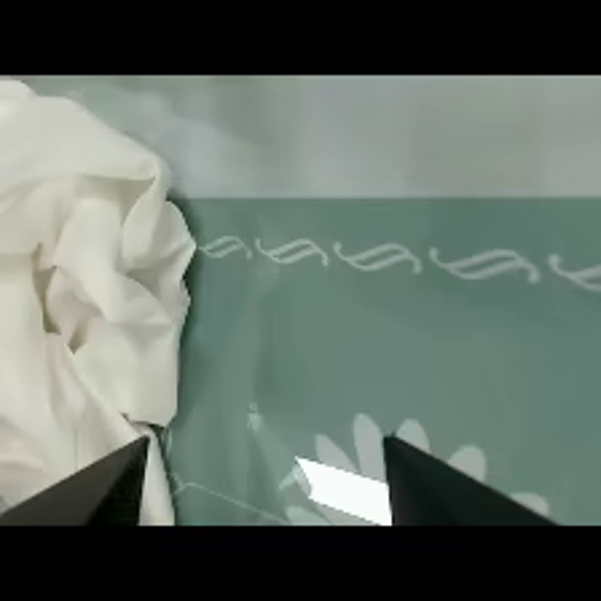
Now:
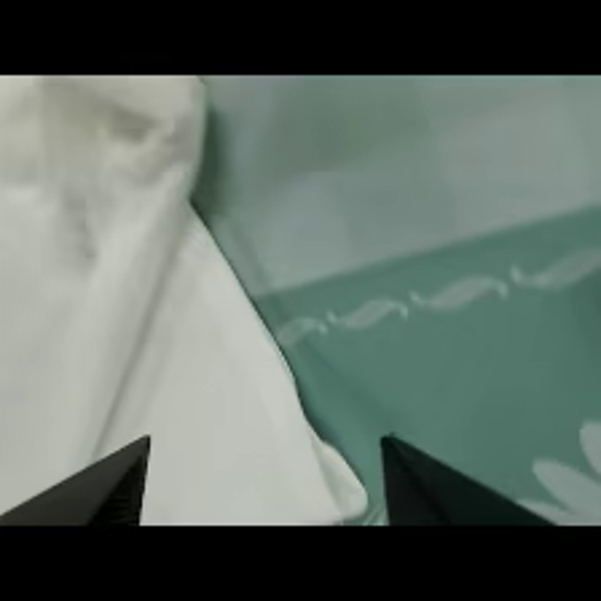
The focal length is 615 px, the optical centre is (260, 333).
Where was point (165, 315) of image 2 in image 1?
out of view
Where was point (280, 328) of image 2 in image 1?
out of view
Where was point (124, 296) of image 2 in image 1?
out of view
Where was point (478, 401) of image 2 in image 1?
out of view
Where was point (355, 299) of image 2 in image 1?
out of view
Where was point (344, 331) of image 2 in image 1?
out of view
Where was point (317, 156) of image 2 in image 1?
out of view
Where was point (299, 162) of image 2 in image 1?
out of view
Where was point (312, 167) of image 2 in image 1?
out of view
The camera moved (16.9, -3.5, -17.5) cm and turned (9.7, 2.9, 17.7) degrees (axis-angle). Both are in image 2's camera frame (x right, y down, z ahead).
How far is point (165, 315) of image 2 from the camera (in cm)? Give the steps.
Match in image 1: out of view, so can't triangulate
Depth: about 30.8 cm
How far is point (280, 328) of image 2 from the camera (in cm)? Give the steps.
Match in image 1: out of view, so can't triangulate
Depth: about 27.4 cm
